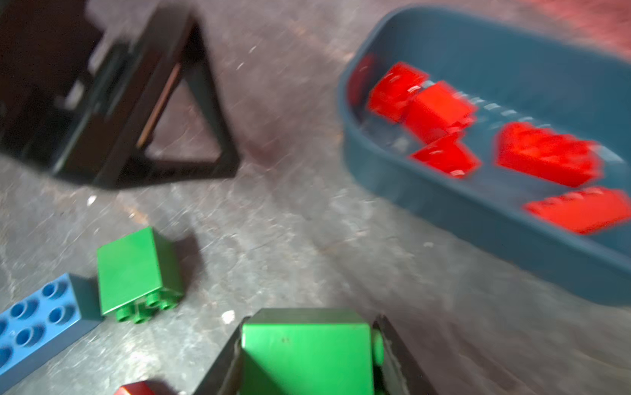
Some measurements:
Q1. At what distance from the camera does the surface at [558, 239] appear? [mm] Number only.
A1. 127

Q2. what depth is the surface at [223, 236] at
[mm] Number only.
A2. 190

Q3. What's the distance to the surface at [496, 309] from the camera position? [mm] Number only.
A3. 175

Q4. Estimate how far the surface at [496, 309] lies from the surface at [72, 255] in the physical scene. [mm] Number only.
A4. 295

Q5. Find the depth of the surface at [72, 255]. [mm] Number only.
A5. 180

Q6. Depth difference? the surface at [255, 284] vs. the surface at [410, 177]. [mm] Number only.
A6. 24

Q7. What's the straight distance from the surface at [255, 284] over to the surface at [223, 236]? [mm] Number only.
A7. 42

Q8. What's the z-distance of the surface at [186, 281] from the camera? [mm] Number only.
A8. 175

